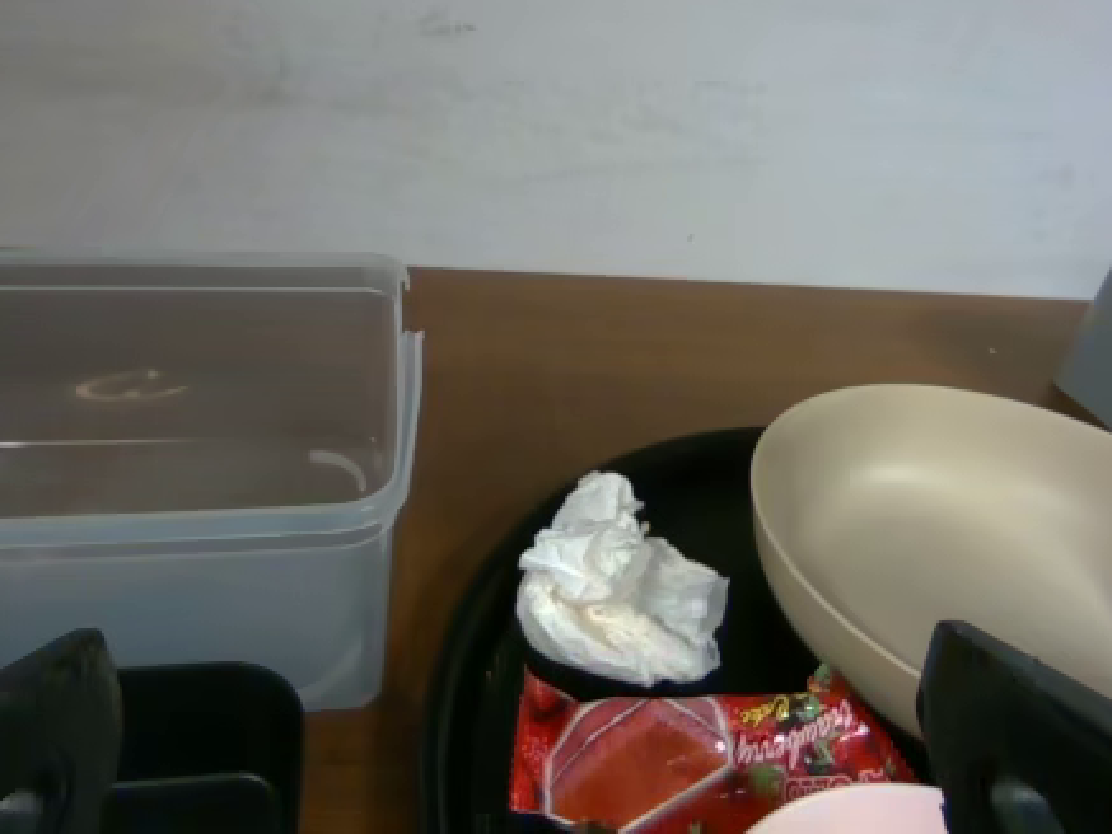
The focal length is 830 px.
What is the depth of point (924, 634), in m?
0.335
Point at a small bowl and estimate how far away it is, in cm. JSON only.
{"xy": [958, 507], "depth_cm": 39.3}
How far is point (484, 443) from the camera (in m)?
0.436
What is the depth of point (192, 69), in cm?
55.5
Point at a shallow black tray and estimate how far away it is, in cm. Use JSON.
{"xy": [209, 766], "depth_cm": 25.7}
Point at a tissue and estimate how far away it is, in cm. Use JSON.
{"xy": [622, 603], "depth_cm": 29.8}
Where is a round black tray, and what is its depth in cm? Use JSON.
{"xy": [690, 474], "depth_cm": 41.0}
